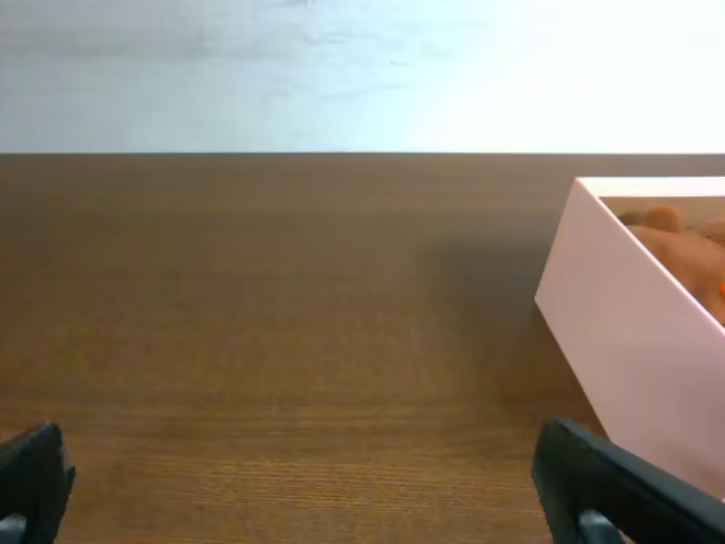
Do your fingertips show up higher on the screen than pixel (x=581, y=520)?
Yes.
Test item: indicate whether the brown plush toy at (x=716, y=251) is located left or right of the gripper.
The brown plush toy at (x=716, y=251) lies to the gripper's right.
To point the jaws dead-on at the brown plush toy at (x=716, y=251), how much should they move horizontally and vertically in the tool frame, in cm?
In the gripper frame, pointing the fingers straight at the brown plush toy at (x=716, y=251) calls for a shift of 23.4cm to the right and 3.9cm down.
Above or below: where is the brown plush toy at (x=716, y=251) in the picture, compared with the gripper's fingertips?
In the picture, the brown plush toy at (x=716, y=251) is above the gripper's fingertips.
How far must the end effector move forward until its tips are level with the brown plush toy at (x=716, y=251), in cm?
The gripper's remaining advance to be level with the brown plush toy at (x=716, y=251) is 18.5cm.
